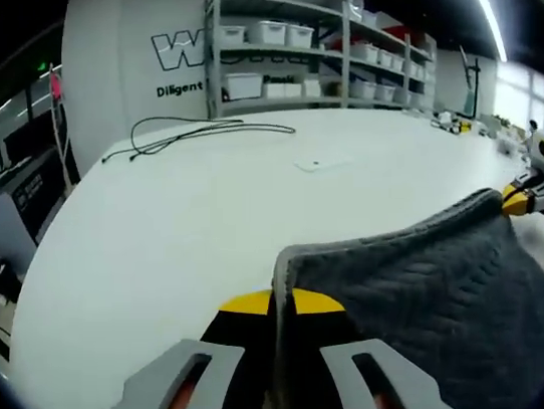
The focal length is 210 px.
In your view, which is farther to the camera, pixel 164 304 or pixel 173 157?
pixel 173 157

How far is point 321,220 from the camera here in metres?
0.226

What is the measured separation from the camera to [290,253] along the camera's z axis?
0.127 m

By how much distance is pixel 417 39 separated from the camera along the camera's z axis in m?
2.705

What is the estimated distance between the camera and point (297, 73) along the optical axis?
8.116 ft

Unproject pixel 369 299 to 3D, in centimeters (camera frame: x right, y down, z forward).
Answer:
(6.6, 6.6, 12.5)

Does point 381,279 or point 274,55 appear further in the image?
point 274,55

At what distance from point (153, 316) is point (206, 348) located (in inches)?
4.04

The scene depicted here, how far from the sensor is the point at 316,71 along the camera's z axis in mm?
2554

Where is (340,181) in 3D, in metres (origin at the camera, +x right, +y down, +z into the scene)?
(0.101, -0.034, 0.303)

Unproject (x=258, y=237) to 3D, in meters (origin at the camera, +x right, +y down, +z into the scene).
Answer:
(-0.013, 0.032, 0.206)

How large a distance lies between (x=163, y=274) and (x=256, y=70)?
105.77 inches

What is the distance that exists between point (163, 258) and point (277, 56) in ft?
9.272

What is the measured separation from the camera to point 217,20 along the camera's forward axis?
1.265m

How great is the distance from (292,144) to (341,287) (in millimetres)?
375

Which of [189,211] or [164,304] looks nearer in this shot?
[164,304]

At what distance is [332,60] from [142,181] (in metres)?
3.144

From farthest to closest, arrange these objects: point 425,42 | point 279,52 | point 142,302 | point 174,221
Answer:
point 425,42 → point 279,52 → point 174,221 → point 142,302

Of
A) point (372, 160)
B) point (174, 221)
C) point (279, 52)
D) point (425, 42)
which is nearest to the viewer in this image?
point (174, 221)

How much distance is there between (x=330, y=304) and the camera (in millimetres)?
87

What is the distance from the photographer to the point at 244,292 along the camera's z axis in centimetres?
15.2

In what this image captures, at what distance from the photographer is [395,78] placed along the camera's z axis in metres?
2.915

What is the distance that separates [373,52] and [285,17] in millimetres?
1272
